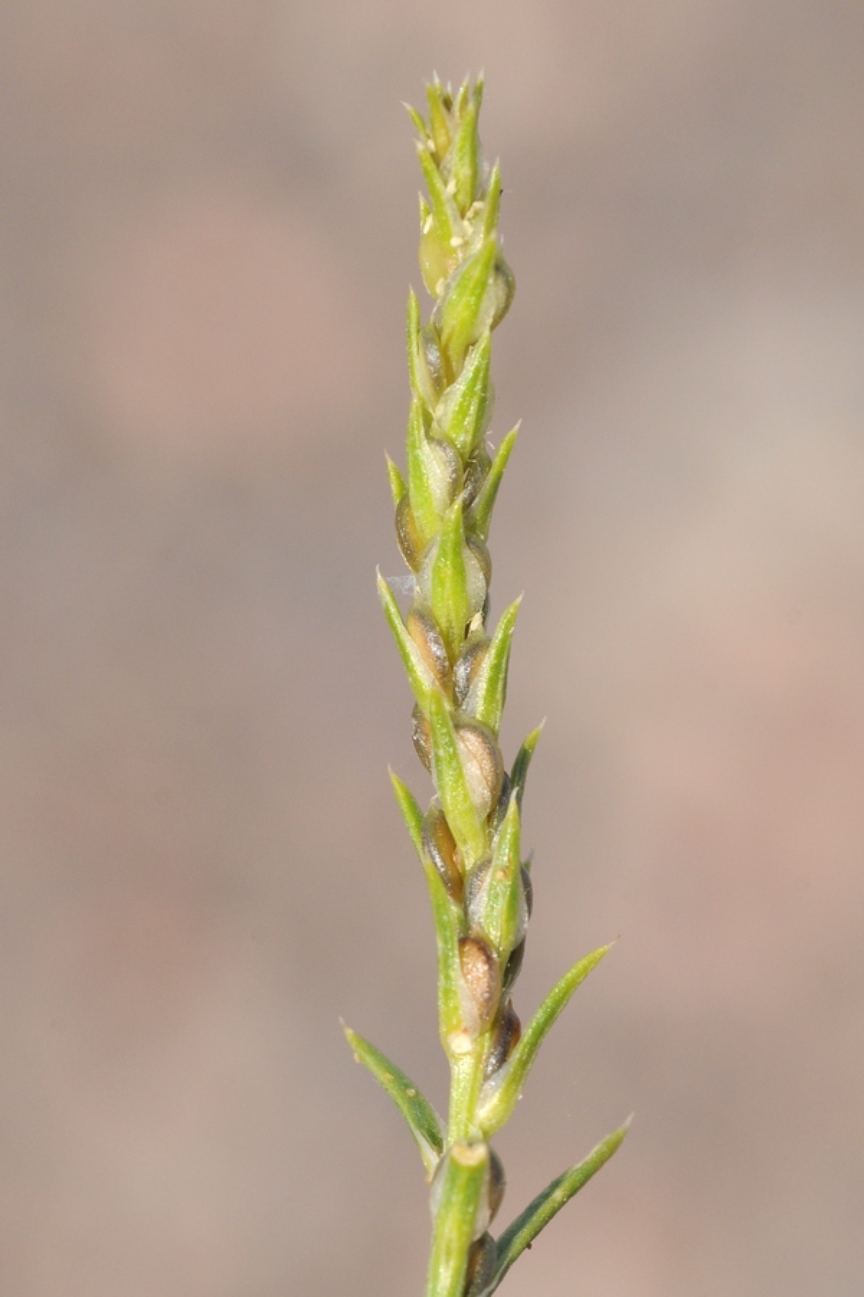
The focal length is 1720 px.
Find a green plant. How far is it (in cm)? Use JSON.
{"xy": [467, 729], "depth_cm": 5.9}
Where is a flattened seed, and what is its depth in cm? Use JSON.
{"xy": [480, 978], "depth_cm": 5.8}
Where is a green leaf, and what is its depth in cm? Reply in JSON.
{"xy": [529, 1048], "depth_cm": 5.9}
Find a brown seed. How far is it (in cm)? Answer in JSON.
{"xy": [442, 851], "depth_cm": 6.0}
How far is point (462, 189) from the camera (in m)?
0.060
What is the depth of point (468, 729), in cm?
5.9
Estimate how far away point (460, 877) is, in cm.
6.0
